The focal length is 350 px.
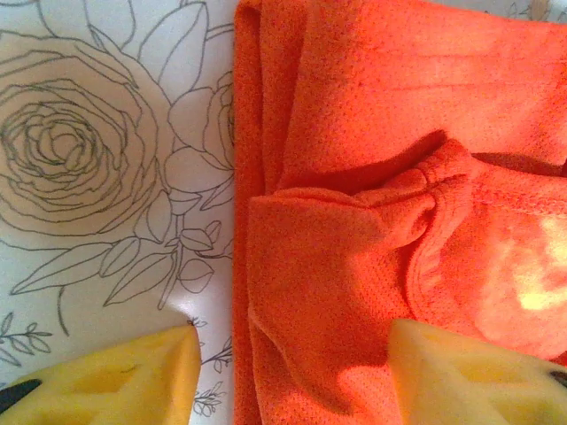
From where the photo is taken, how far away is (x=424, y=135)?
0.317ft

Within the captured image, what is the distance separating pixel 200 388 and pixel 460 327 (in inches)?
3.35

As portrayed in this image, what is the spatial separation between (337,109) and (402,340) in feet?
0.186

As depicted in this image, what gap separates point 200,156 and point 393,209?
0.165ft

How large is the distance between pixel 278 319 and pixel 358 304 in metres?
0.022

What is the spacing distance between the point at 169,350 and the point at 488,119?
0.373ft

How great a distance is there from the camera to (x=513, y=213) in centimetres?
12.1

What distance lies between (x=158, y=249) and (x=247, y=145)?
1.29 inches

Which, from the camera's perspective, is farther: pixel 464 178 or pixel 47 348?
pixel 464 178

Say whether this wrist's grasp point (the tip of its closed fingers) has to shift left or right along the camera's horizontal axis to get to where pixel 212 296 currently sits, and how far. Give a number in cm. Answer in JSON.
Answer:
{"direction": "left", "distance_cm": 2.2}

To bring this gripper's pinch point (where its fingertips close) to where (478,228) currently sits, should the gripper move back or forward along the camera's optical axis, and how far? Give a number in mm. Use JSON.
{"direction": "forward", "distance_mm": 26}

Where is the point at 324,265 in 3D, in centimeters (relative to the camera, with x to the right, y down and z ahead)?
(1.0, 1.3, 8.7)

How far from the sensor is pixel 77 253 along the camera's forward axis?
0.236ft

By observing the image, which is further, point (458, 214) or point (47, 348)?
point (458, 214)

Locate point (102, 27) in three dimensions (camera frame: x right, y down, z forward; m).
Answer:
(-0.035, -0.035, 0.064)

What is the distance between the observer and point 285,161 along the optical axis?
3.30 inches

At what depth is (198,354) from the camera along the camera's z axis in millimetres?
93

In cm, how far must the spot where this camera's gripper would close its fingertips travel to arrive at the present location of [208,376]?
2.9

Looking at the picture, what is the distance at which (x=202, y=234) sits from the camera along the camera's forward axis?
0.284 ft

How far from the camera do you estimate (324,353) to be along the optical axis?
9.1 centimetres

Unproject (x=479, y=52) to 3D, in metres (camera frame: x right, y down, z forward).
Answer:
(0.054, -0.045, 0.096)

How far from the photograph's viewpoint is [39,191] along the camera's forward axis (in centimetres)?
6.6

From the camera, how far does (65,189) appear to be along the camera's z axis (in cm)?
6.8

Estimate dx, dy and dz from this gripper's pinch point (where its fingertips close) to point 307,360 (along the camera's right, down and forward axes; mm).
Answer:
(4, 4, -3)
